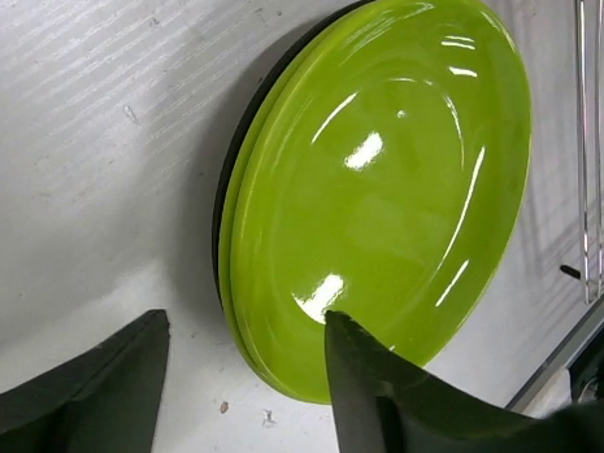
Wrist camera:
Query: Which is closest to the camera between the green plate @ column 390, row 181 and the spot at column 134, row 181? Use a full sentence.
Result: Between the green plate @ column 390, row 181 and the spot at column 134, row 181, the one closer to the camera is the spot at column 134, row 181.
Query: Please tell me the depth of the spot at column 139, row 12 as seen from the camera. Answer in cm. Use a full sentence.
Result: In this image, the depth of the spot at column 139, row 12 is roughly 13.7 cm.
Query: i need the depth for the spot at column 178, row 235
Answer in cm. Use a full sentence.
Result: In this image, the depth of the spot at column 178, row 235 is roughly 16.3 cm.
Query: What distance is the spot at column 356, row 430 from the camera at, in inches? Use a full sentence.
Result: The distance between the lens and the spot at column 356, row 430 is 4.0 in.
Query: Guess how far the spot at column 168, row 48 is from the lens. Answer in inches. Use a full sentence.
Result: The spot at column 168, row 48 is at a depth of 5.7 in.
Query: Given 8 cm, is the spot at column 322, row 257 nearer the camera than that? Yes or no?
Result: No.
